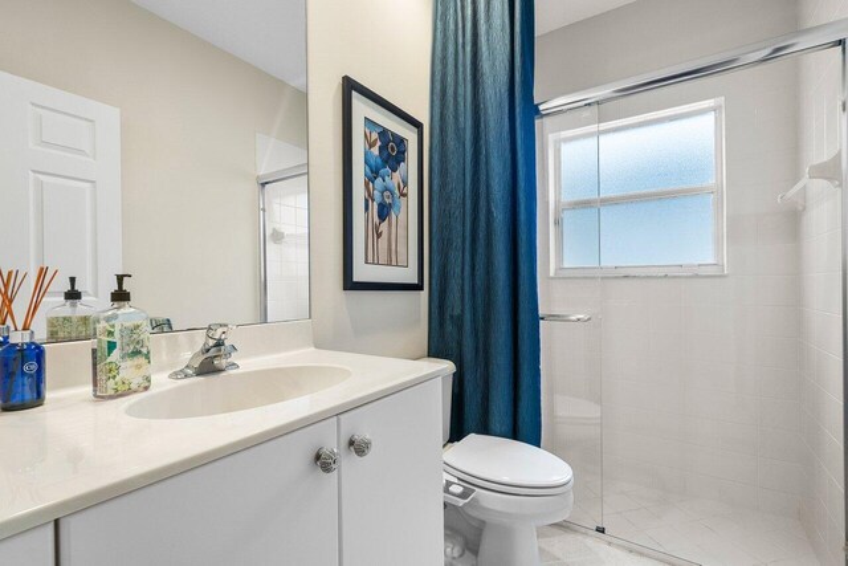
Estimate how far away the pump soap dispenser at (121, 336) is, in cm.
70.6
